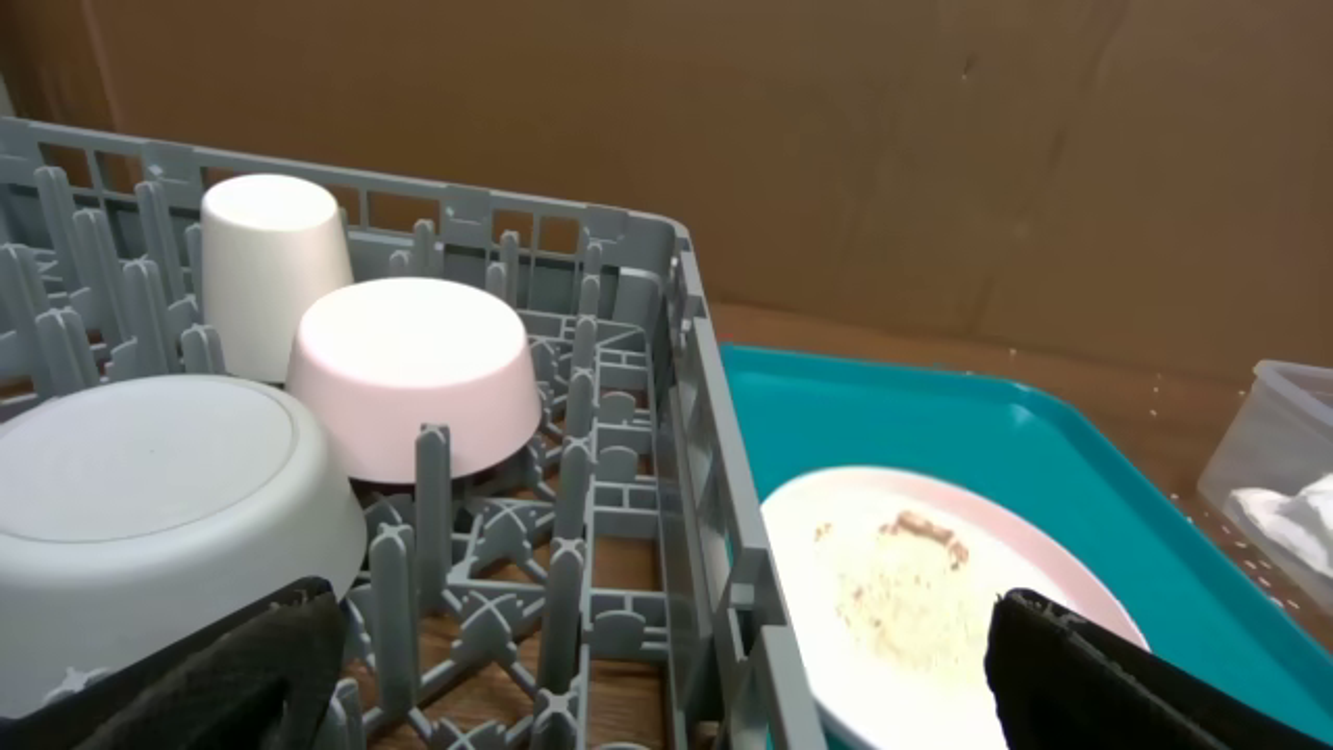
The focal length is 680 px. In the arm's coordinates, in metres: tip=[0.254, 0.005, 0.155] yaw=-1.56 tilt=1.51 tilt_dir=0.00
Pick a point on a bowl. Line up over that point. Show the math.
Bowl: at (178, 503)
Where the gripper would land: below the image
Offset right in the image ≈ -0.131 m
Offset up in the image ≈ 0.086 m
Image right, in the arm's axes = (cos(yaw), sin(yaw)) = (cos(-1.56), sin(-1.56)) = (0.011, -1.000)
Image up, in the arm's axes = (-sin(yaw), cos(yaw)) = (1.000, 0.011)
Move = offset right * image right + offset up * image up = -0.131 * (0.011, -1.000) + 0.086 * (1.000, 0.011) = (0.085, 0.132) m
New position = tip + move = (0.254, 0.005) + (0.085, 0.132) = (0.339, 0.137) m
Length of the move = sqrt(0.085^2 + 0.132^2) = 0.157 m
Lined up to begin with (within 0.02 m)? 0.157 >= 0.02, so no
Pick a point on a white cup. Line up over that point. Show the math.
White cup: at (275, 240)
Where the gripper would land: below the image
Offset right in the image ≈ -0.170 m
Offset up in the image ≈ 0.227 m
Image right, in the arm's axes = (cos(yaw), sin(yaw)) = (cos(-1.56), sin(-1.56)) = (0.011, -1.000)
Image up, in the arm's axes = (-sin(yaw), cos(yaw)) = (1.000, 0.011)
Move = offset right * image right + offset up * image up = -0.170 * (0.011, -1.000) + 0.227 * (1.000, 0.011) = (0.225, 0.172) m
New position = tip + move = (0.254, 0.005) + (0.225, 0.172) = (0.479, 0.177) m
Length of the move = sqrt(0.225^2 + 0.172^2) = 0.283 m
Lined up to begin with (within 0.02 m)? 0.283 >= 0.02, so no
